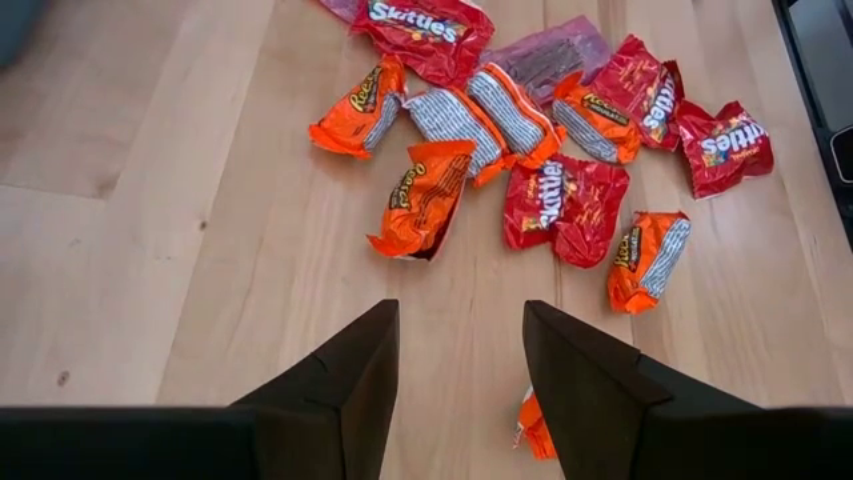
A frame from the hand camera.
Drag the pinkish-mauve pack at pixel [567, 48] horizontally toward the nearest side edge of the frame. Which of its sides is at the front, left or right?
right
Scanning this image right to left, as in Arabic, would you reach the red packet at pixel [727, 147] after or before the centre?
before
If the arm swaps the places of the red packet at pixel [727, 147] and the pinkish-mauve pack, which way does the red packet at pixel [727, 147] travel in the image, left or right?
left
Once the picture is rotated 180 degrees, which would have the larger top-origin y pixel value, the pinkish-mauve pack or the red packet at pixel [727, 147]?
the pinkish-mauve pack
